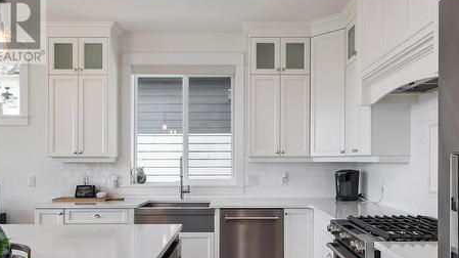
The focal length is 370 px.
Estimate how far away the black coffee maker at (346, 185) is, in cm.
364.8
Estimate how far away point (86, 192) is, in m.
3.801
